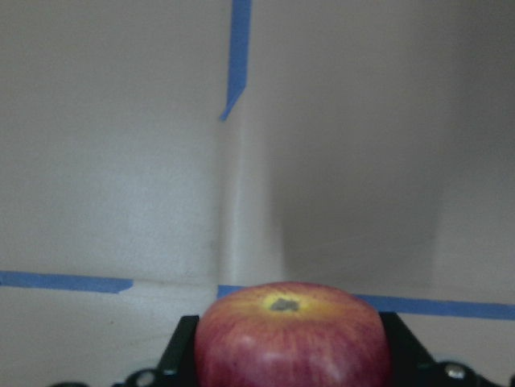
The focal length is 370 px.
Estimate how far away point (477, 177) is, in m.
0.20
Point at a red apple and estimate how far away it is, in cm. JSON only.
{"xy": [279, 334], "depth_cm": 13.0}
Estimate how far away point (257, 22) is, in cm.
18.8
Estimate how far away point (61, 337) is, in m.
0.23
